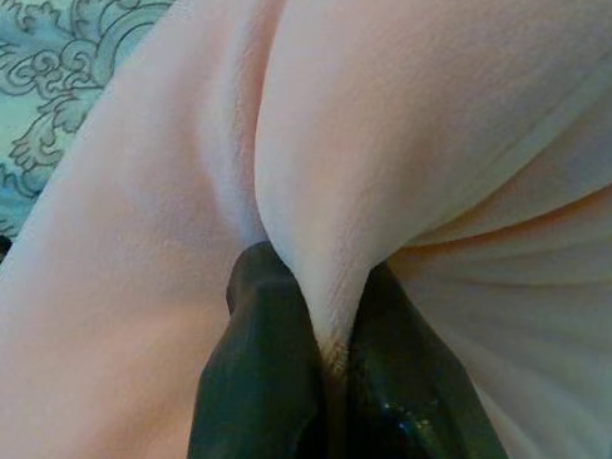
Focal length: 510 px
Prompt: Distance from camera: which is greater, point (x=104, y=376) or point (x=365, y=95)?
1. point (x=365, y=95)
2. point (x=104, y=376)
Response: 2

Prompt: Please report the distance between the lens and point (x=128, y=399).
1. 3 cm
2. 6 cm
3. 9 cm
Response: 3

Prompt: Seen from the camera, which is farther off, point (x=551, y=383) or point (x=266, y=163)?
1. point (x=551, y=383)
2. point (x=266, y=163)
Response: 1

Prompt: How far from point (x=546, y=108) is point (x=551, y=383)?
1. 15 cm
2. 28 cm
3. 4 cm
4. 8 cm
Response: 4

Prompt: Point (x=365, y=95) from point (x=104, y=376), distance?
1. 12 cm
2. 7 cm
3. 20 cm
4. 4 cm
Response: 2

